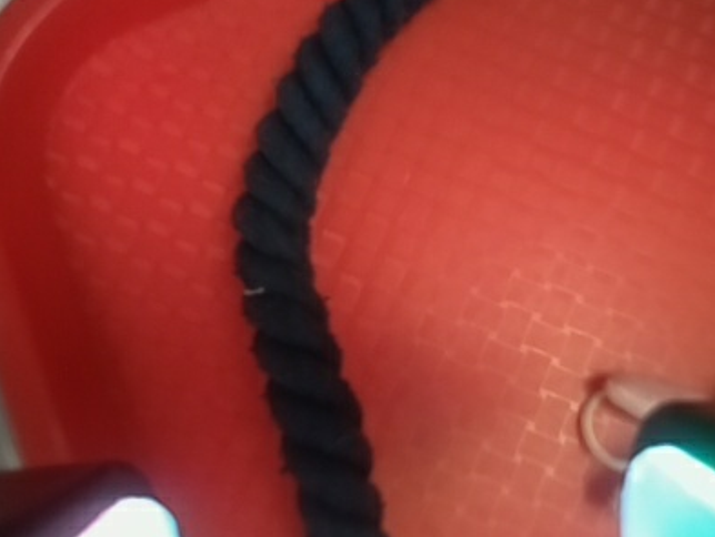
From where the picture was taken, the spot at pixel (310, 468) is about 11.3 cm away.
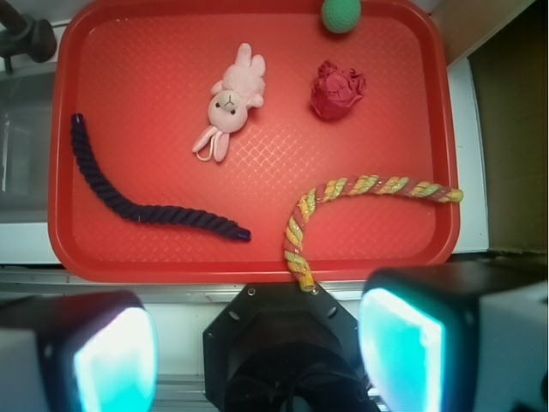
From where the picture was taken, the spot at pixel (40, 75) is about 28.7 cm away.
